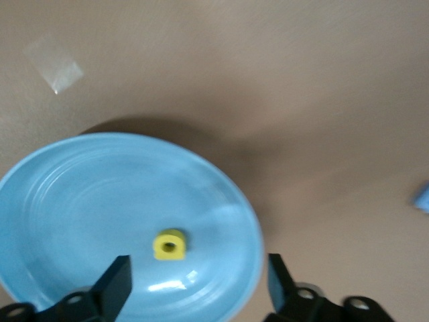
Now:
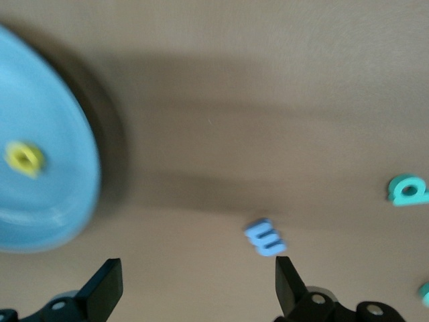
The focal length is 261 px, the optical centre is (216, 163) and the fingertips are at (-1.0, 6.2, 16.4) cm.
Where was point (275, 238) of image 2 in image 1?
out of view
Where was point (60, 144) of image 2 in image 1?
[198, 215]
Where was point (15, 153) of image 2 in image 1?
[161, 245]
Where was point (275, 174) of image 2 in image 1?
out of view
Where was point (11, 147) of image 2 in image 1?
[156, 242]
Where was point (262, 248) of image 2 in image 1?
out of view
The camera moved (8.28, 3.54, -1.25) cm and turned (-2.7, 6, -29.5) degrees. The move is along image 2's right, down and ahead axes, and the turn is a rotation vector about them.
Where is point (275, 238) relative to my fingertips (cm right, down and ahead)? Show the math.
Same point in image 1: out of view, so can't triangulate
Estimated depth ≈ 23.7 cm
Right of the camera = (x - centre x) × depth / focal length = (275 - 216) × 23.7 / 261 = 5.4 cm
Down from the camera = (y - centre y) × depth / focal length = (238 - 163) × 23.7 / 261 = 6.8 cm
From the fingertips = (right, down, depth) - fingertips = (5.4, 6.8, 23.7) - (-1.0, 6.2, 16.4) = (6.4, 0.6, 7.3) cm
If I closed now, would that point be between the fingertips? no
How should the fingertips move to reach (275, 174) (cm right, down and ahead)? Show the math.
Same point in image 1: out of view, so can't triangulate
Estimated depth ≈ 21.7 cm
Right of the camera = (x - centre x) × depth / focal length = (275 - 216) × 21.7 / 261 = 4.9 cm
Down from the camera = (y - centre y) × depth / focal length = (174 - 163) × 21.7 / 261 = 0.9 cm
From the fingertips = (right, down, depth) - fingertips = (4.9, 0.9, 21.7) - (-1.0, 6.2, 16.4) = (5.9, -5.3, 5.3) cm
If I closed now, would that point be between the fingertips? no
